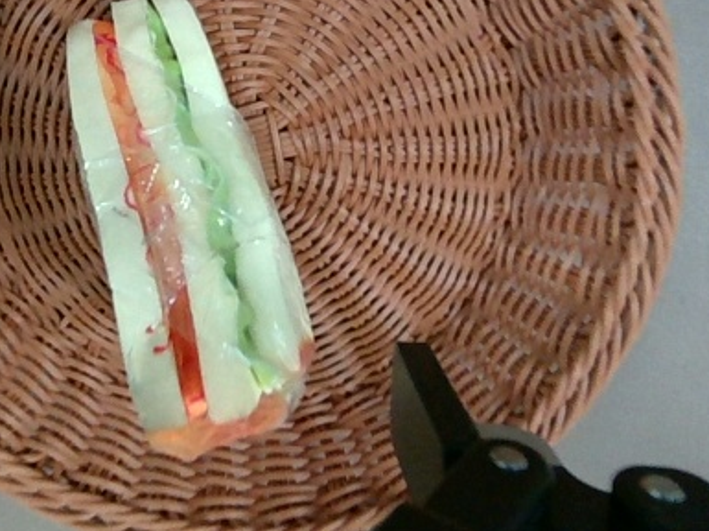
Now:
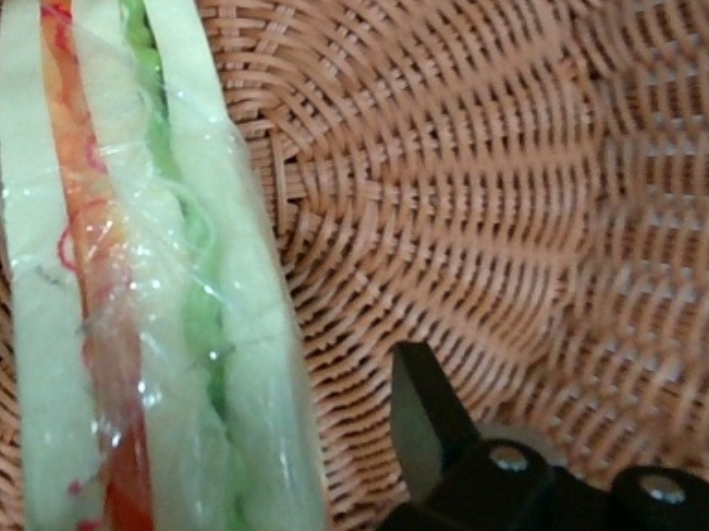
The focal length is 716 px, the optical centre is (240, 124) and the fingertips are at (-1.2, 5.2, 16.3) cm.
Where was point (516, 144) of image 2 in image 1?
[450, 103]
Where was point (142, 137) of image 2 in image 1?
[172, 120]
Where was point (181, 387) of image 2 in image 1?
[208, 269]
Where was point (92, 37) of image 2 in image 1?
[132, 56]
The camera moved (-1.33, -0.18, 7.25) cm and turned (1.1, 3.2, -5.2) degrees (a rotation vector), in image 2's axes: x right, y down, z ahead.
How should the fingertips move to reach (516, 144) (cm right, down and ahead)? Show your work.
In image 1: (450, 103)
Lens distortion: small
With the camera's turn undone = (450, 103) rotated by (-1.1, -3.2, 5.2) degrees = (408, 134)
Disparity in x = 408 − 516 = -108 px
Pixels from centre = 408 − 240 = 168 px
Depth = (focal length × move right − pixels from centre × move ahead) / disparity = (716 × (-1.33) − 168 × 7.25) / (-108) = (-952.28 − 1218) / (-108) = -2170.28 / (-108) = 20.1 cm
Right of the camera = (x − centre x) × depth / focal length = (516 − 240) × 20.1 / 716 = 7.7 cm
Down from the camera = (y − centre y) × depth / focal length = (144 − 124) × 20.1 / 716 = 0.6 cm
Offset = (right, down, depth) − fingertips = (7.7, 0.6, 20.1) − (-1.2, 5.2, 16.3) = (8.9, -4.6, 3.8) cm
Would the fingertips close on that exact spot? no
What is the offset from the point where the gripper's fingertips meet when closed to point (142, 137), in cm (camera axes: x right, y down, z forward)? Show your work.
In image 1: (172, 120)
Lens distortion: small
With the camera's turn undone = (172, 120) rotated by (-1.1, -3.2, 5.2) degrees = (131, 126)
Disparity in x = 131 − 142 = -11 px
Pixels from centre = 131 − 240 = -109 px
Depth = (focal length × move right − pixels from centre × move ahead) / disparity = (716 × (-1.33) − (-109) × 7.25) / (-11) = (-952.28 − (-790.25)) / (-11) = -162.03 / (-11) = 14.7 cm
Right of the camera = (x − centre x) × depth / focal length = (142 − 240) × 14.7 / 716 = -2.0 cm
Down from the camera = (y − centre y) × depth / focal length = (137 − 124) × 14.7 / 716 = 0.3 cm
Offset = (right, down, depth) − fingertips = (-2.0, 0.3, 14.7) − (-1.2, 5.2, 16.3) = (-0.8, -4.9, -1.6) cm
Would the fingertips close on that exact spot? no
